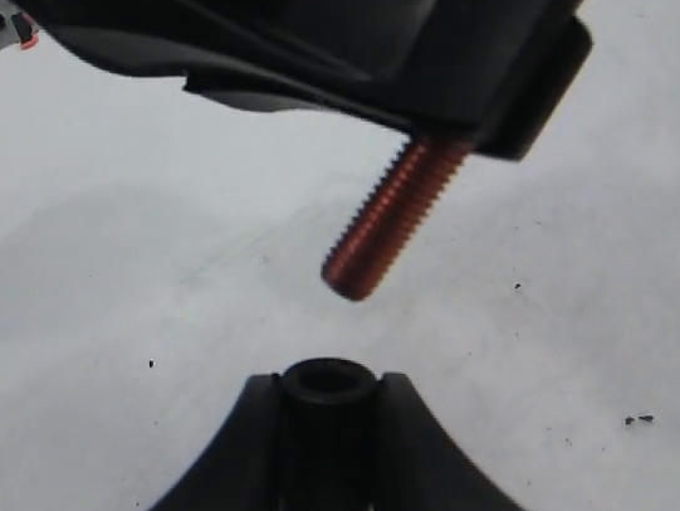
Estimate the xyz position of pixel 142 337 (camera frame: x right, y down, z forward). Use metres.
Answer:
(-0.113, 0.047, 0.355)

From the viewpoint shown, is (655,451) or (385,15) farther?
(655,451)

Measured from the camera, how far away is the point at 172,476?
30.5cm

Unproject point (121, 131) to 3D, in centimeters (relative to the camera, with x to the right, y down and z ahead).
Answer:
(-16.7, -9.4, 46.8)

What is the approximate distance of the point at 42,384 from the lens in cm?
35.5

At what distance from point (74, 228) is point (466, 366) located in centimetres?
28.1

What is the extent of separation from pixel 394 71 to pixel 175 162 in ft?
1.253

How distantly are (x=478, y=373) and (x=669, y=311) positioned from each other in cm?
9.0

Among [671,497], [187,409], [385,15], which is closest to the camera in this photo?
[385,15]

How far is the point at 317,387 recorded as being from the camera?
4.54 inches

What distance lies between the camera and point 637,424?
0.871ft

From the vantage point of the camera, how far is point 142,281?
379 millimetres

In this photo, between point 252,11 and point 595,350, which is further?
point 595,350

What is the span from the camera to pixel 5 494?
1.057 feet

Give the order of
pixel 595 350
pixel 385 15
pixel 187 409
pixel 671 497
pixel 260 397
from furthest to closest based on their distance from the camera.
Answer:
pixel 187 409
pixel 595 350
pixel 671 497
pixel 260 397
pixel 385 15

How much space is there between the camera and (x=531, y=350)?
294mm

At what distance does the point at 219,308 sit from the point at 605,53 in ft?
0.923

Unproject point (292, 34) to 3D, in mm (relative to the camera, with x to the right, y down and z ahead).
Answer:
(-6, -27, 74)

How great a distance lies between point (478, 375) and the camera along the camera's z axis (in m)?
0.294

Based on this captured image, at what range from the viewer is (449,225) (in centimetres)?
34.3

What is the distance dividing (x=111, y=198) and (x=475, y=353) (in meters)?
0.273

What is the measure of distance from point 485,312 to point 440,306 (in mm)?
23
